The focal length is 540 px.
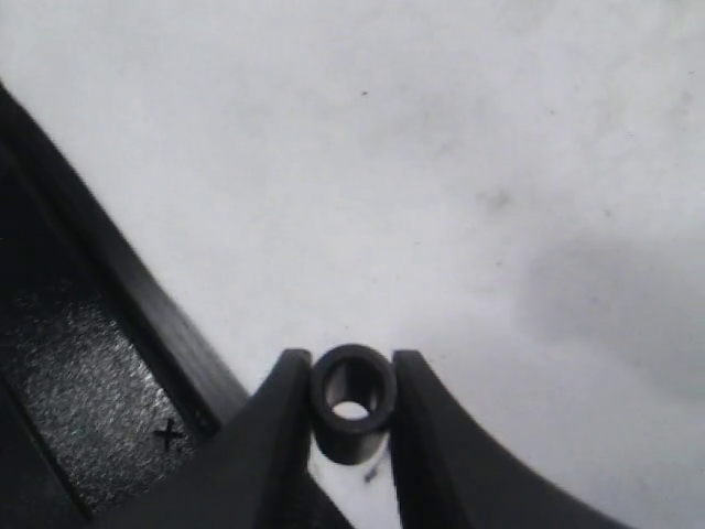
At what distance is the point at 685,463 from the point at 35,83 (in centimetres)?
30.4

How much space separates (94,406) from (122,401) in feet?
0.047

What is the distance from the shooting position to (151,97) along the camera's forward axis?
23.6 centimetres

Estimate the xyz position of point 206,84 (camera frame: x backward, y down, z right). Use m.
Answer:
(-0.228, -0.065, -0.061)

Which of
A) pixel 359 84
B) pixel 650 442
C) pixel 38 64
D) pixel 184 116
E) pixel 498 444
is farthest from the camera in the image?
pixel 38 64

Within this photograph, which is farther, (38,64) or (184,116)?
(38,64)

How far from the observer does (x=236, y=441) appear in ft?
0.263

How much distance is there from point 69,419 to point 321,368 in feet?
0.596

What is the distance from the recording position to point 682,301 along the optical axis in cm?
17.4

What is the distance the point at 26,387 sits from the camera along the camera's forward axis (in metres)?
0.242

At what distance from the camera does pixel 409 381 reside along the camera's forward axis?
0.327 ft

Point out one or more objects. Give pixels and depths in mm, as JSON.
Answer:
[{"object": "sleeve", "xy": [354, 423], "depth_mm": 101}]

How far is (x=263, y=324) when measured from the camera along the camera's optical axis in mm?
218

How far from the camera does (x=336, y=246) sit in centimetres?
20.9

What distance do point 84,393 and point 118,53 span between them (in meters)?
0.149

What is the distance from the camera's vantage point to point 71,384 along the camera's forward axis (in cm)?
23.7

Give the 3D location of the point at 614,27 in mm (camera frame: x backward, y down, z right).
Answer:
(-181, -71, 87)
